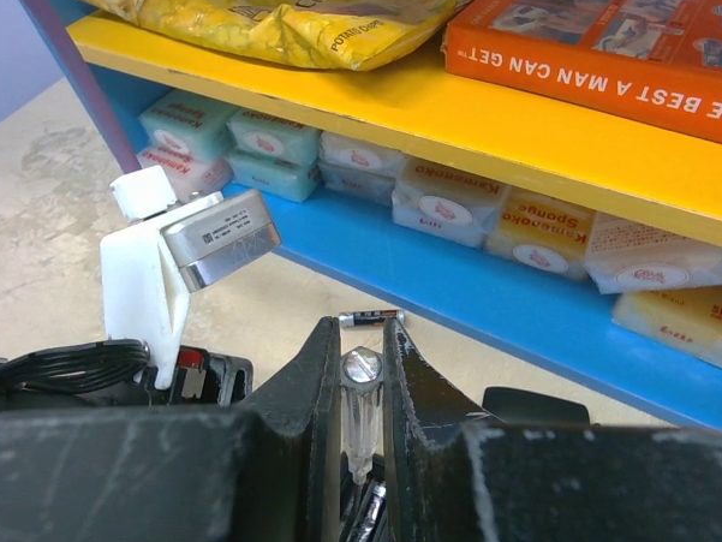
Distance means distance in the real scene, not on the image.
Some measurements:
1. Between the spot at pixel (375, 394) and the spot at pixel (169, 191), how far is it?
approx. 12.2 cm
2. How far away does the spot at pixel (699, 60) sit from the point where this was shot?
approx. 17.8 cm
3. From the camera, how far is the spot at pixel (9, 225)?
approx. 41.1 cm
4. Find the depth of the spot at pixel (375, 394).
approx. 11.8 cm
5. In this image, which is closer: the spot at pixel (1, 278) or the spot at pixel (132, 275)?
the spot at pixel (132, 275)
6. Report the depth value at the spot at pixel (169, 191).
approx. 18.7 cm
7. From the camera, how far is the spot at pixel (210, 367)?
approx. 16.2 cm
